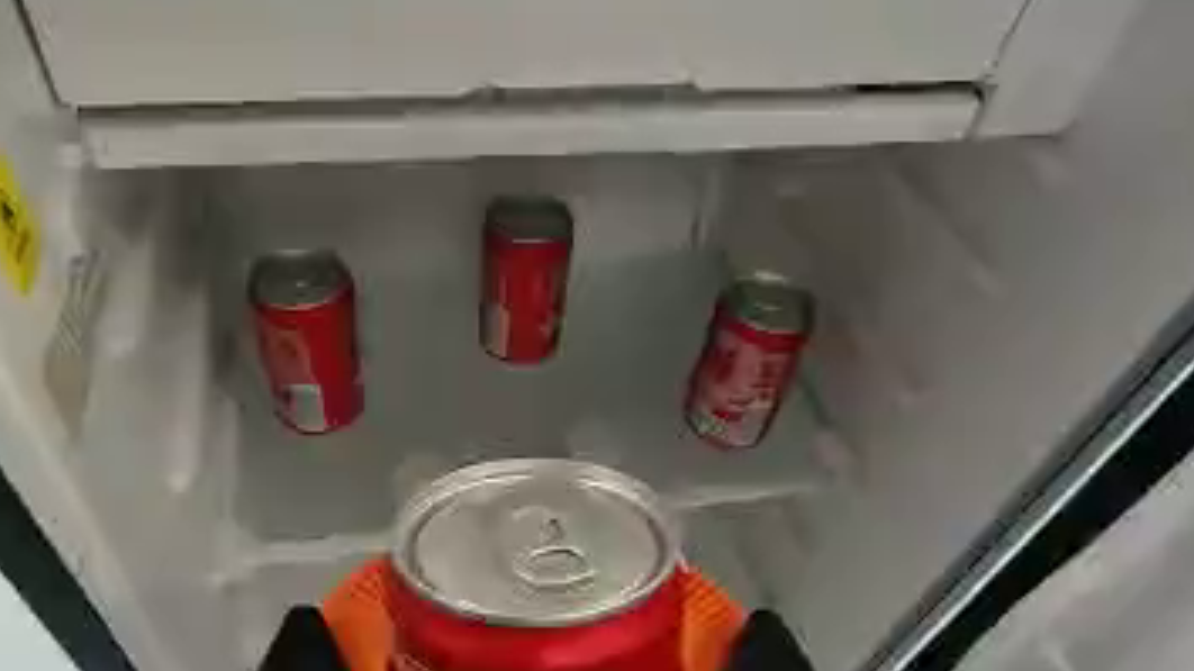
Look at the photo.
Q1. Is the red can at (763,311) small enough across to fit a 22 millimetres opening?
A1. nope

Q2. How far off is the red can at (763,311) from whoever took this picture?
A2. 456 millimetres

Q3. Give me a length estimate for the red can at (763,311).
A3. 109 millimetres

